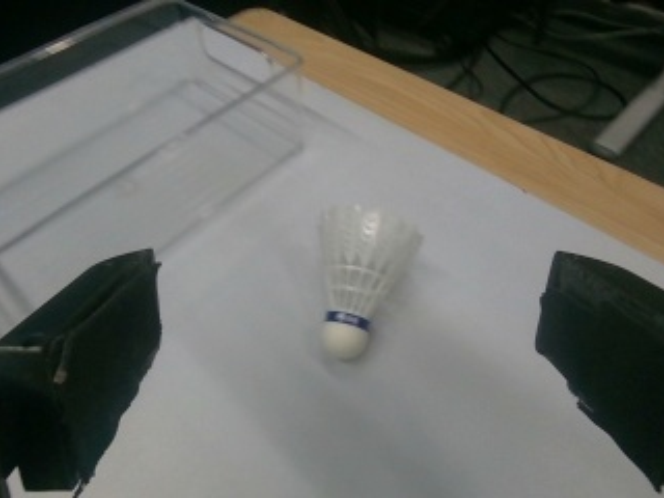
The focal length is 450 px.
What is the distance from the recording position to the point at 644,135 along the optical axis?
4.427 ft

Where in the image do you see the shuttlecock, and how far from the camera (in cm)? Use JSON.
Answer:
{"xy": [360, 281], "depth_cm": 24.8}

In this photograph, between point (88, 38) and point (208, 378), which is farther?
point (88, 38)

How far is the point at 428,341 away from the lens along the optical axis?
0.264m

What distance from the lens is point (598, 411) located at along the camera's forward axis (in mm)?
80

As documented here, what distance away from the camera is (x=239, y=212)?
320 millimetres

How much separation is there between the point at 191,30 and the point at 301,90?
0.158 m

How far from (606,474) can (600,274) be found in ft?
0.648

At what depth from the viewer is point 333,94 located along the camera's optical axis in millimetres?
408

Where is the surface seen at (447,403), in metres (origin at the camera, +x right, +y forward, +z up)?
(0.060, 0.243, -0.082)

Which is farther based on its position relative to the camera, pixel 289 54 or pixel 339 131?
pixel 339 131

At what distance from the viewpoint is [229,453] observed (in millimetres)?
224

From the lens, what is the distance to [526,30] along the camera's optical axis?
169.9cm

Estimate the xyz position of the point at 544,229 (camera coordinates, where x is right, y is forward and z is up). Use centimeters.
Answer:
(14.3, 31.5, 1.3)

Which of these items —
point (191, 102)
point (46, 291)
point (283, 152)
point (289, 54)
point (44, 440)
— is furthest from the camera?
point (191, 102)

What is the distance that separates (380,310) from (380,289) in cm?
2.7

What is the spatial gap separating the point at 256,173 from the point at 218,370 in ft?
0.519

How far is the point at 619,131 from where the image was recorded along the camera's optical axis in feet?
4.318
